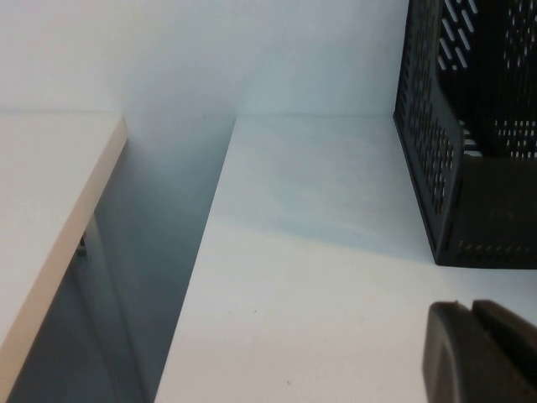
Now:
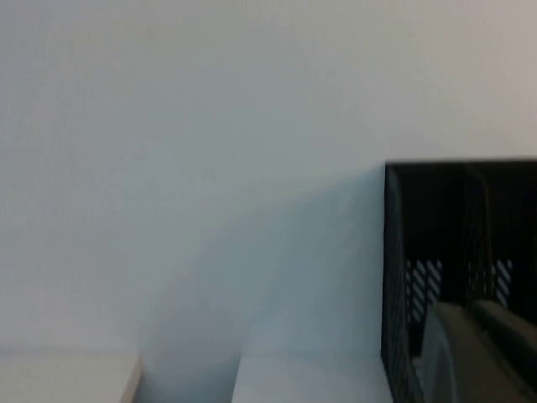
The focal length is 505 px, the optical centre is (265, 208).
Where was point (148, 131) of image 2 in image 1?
out of view
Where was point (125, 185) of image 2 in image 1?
out of view
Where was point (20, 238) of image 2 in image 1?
out of view
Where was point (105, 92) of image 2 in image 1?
out of view
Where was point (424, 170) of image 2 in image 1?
out of view
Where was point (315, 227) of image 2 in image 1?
out of view
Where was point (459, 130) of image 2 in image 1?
out of view
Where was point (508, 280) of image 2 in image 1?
out of view
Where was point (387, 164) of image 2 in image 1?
out of view
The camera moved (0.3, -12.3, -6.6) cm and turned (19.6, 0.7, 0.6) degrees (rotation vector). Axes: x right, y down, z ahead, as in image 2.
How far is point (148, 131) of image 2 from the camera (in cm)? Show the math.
Match in image 1: out of view, so can't triangulate
Depth: about 61.0 cm
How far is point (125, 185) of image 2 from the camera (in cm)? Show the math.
Match in image 1: out of view, so can't triangulate
Depth: about 63.2 cm
